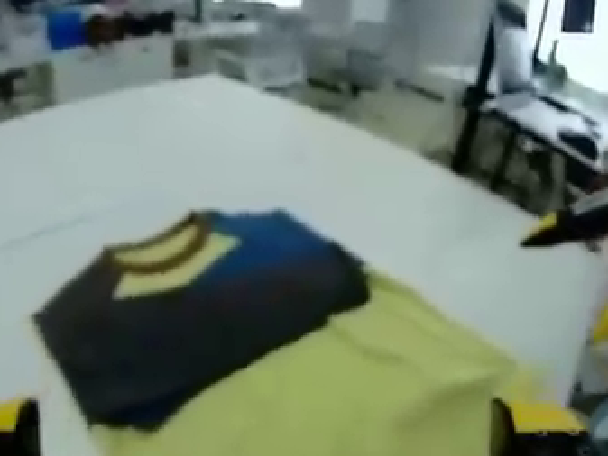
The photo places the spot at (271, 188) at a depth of 0.57 m.
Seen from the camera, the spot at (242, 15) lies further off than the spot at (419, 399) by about 3.61 m.
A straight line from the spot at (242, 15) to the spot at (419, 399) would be 4.51 m long.
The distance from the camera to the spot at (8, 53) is 1.56 m.
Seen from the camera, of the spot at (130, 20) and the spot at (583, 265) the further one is the spot at (130, 20).
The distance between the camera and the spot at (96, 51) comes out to 1.84 m.
